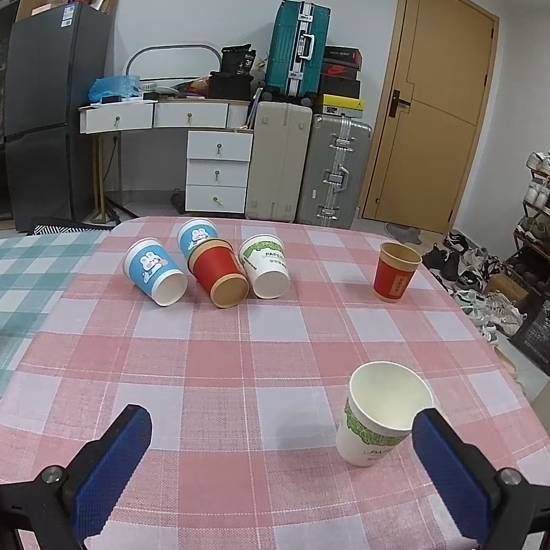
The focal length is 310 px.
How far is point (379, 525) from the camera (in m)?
0.221
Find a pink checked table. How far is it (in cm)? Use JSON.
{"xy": [238, 354], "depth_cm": 36.9}
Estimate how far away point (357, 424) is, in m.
0.232
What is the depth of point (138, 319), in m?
0.389
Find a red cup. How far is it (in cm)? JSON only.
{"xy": [396, 273], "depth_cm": 47.6}
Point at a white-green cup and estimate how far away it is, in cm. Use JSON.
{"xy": [266, 268], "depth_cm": 43.7}
